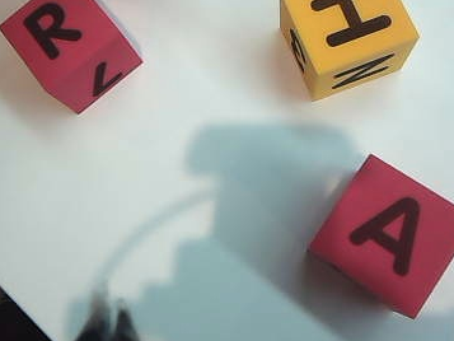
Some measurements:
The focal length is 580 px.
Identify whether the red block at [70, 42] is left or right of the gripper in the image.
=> left
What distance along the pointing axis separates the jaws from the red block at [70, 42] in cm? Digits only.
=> 21.3
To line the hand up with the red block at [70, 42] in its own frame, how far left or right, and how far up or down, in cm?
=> left 4.6, down 5.4
